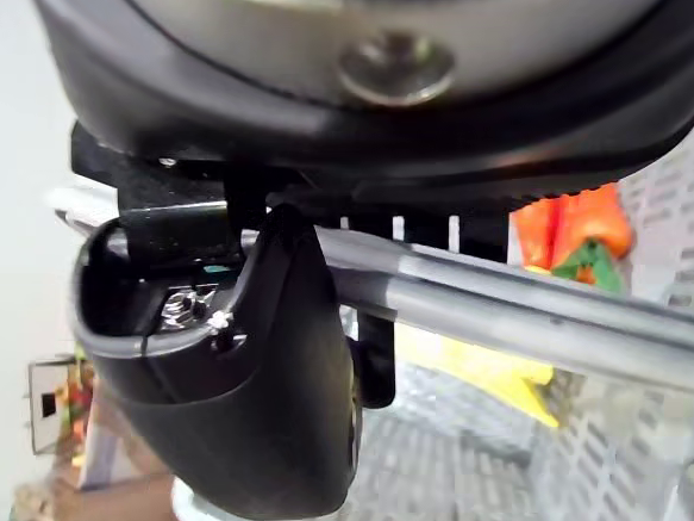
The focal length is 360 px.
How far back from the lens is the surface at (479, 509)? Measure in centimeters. 25.5
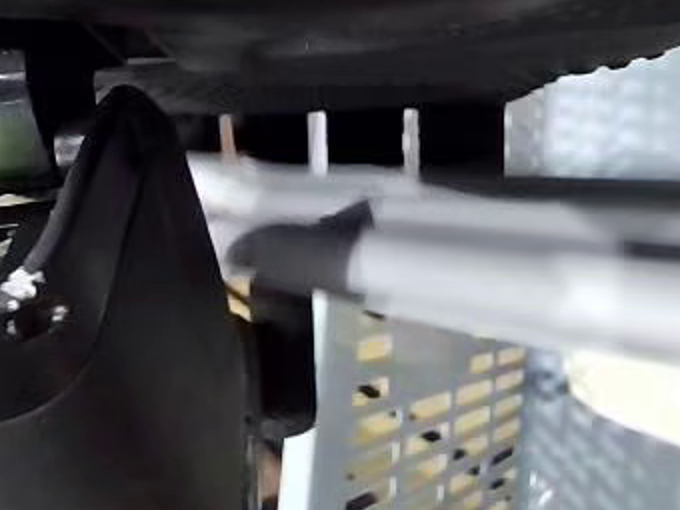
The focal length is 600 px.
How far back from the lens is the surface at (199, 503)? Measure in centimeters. 7.8
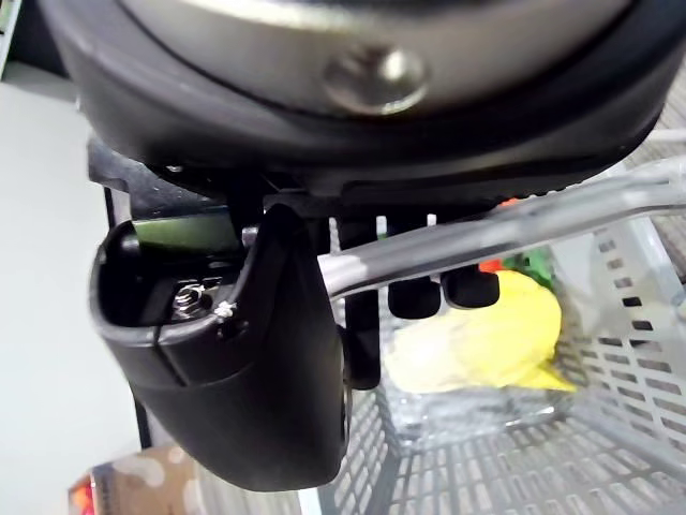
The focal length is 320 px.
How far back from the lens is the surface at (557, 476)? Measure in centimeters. 27.5
